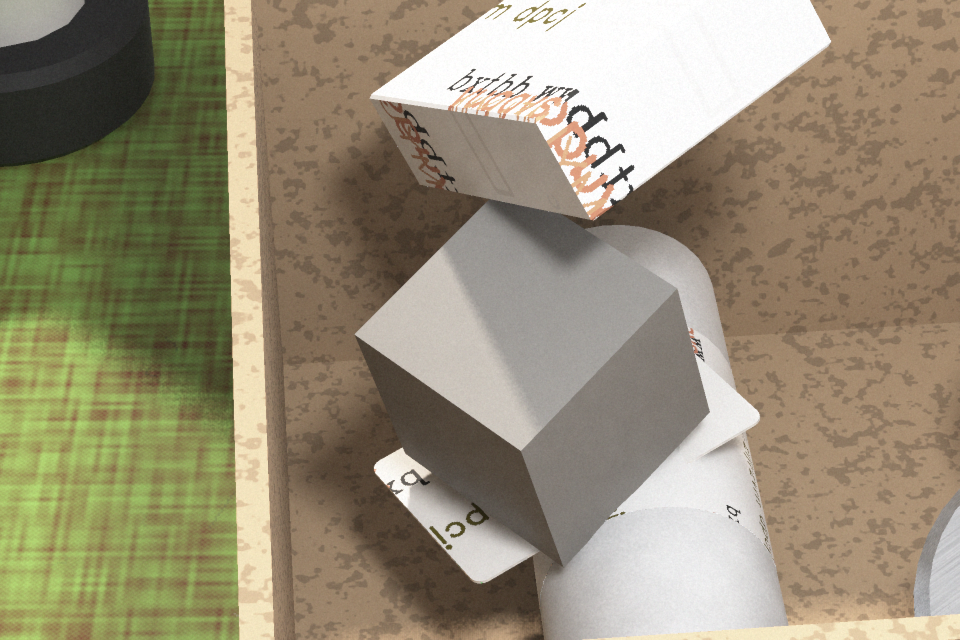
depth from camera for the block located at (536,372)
708 mm

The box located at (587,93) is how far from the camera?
681 mm

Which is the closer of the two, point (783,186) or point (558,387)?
Point (558,387)

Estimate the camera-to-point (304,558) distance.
819 mm

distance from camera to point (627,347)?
709 mm

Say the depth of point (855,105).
841 mm

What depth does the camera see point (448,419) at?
720 mm

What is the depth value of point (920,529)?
824 mm

